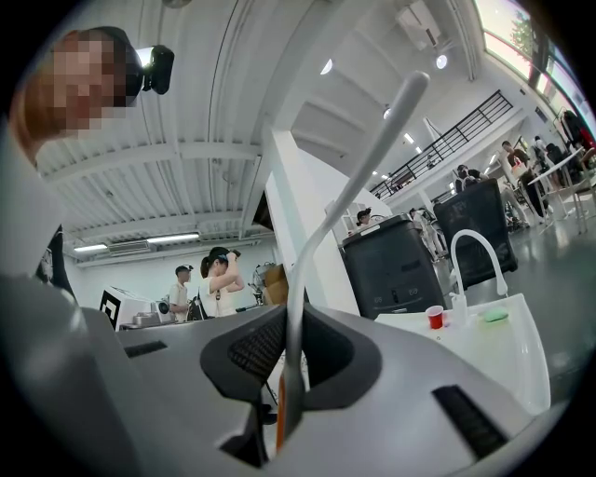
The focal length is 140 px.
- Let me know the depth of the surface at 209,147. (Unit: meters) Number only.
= 1.385
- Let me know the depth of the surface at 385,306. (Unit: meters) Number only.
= 0.784
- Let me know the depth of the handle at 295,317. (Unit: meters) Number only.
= 0.093
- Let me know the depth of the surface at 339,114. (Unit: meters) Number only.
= 3.845
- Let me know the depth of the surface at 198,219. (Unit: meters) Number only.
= 2.644
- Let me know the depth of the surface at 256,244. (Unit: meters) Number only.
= 4.179
